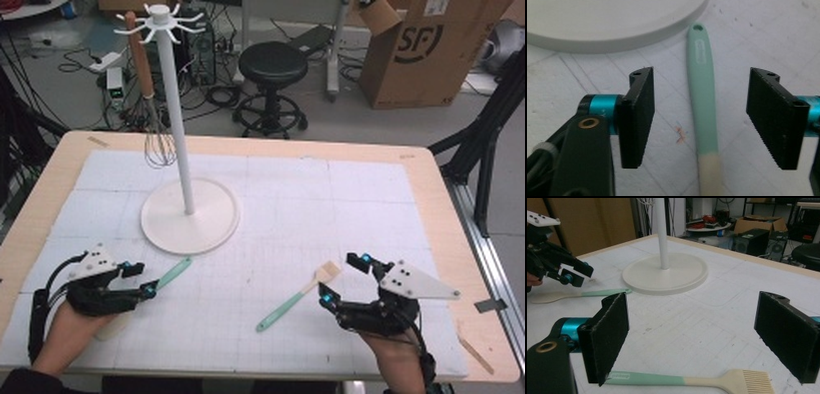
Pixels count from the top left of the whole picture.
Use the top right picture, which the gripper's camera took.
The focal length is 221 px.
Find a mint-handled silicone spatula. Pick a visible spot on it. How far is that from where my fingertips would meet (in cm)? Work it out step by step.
Where the fingertips would meet: at (700, 86), depth ≈ 11.2 cm
Mint-handled silicone spatula: at (702, 100), depth ≈ 13.9 cm
Forward = object depth − fingertip depth = 13.9 − 11.2 = 2.7 cm
Right of the fingertips ≈ 0.3 cm
Down from the fingertips ≈ 1.0 cm
Straight-line distance = √(forward² + right² + down²) = √(2.7² + 0.3² + 1.0²) = 2.9 cm
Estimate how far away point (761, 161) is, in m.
0.121
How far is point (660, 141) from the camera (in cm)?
12.3
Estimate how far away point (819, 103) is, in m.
0.077
